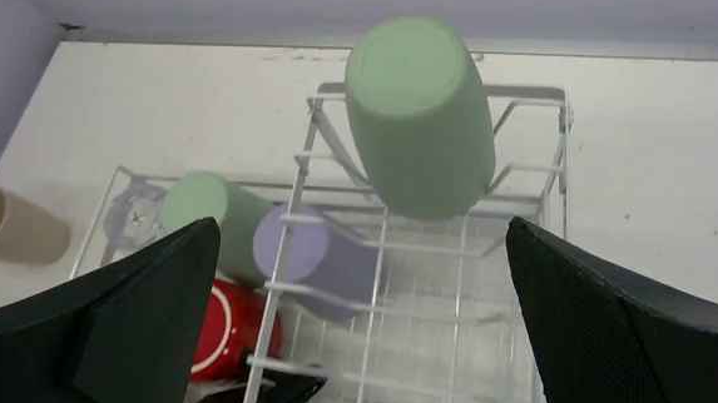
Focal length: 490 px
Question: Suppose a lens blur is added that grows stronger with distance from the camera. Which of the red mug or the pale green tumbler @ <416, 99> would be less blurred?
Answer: the pale green tumbler

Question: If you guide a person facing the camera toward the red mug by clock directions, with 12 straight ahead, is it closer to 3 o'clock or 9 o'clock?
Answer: 3 o'clock

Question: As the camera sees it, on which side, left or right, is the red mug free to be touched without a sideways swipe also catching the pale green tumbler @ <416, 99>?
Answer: left

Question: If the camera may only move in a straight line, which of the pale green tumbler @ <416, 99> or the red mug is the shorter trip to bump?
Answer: the pale green tumbler

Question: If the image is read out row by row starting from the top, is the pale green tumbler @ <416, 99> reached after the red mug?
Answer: no

